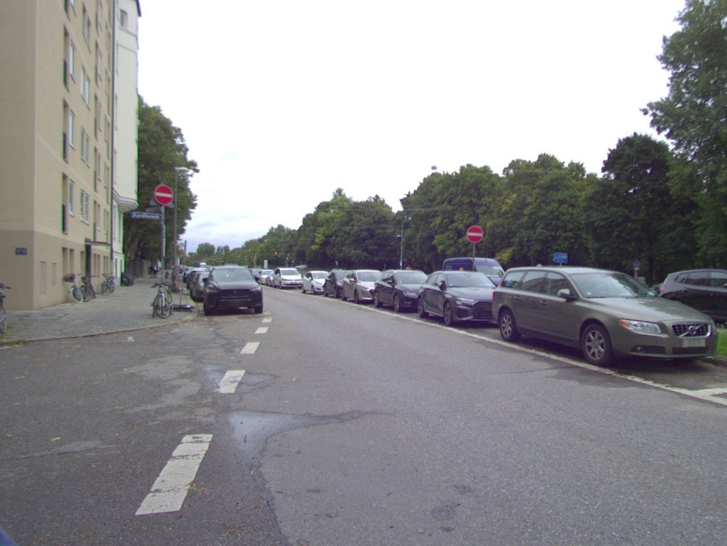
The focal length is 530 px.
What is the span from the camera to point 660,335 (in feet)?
22.7

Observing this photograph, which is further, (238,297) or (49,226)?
(49,226)

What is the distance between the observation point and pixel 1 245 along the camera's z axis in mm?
16746

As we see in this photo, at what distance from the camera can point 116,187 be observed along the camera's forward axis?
137ft

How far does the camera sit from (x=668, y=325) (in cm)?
692

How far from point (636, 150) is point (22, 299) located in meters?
50.0

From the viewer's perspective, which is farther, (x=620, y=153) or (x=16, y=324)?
(x=620, y=153)

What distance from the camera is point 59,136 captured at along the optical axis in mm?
20564

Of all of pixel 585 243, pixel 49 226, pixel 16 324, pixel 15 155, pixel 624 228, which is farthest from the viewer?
pixel 585 243

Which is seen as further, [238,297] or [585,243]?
[585,243]

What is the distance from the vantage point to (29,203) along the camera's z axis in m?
17.0

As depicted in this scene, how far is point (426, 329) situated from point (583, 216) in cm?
4393

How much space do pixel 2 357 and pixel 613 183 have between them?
165 ft

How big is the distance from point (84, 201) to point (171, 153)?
26.5 m

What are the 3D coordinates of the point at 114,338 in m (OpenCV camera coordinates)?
(-4.91, 1.26, 10.83)

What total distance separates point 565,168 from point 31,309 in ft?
229

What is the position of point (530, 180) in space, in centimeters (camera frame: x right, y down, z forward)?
(2272, -1221, 6952)

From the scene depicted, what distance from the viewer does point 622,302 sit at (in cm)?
741

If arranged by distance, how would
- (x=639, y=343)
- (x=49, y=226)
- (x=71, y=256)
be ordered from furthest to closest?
(x=71, y=256) → (x=49, y=226) → (x=639, y=343)

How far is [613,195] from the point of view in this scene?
4823 cm

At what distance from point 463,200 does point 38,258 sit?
63.9m

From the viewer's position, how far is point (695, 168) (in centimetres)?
3895

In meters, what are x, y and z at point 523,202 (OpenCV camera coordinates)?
(21.37, -9.13, 68.24)
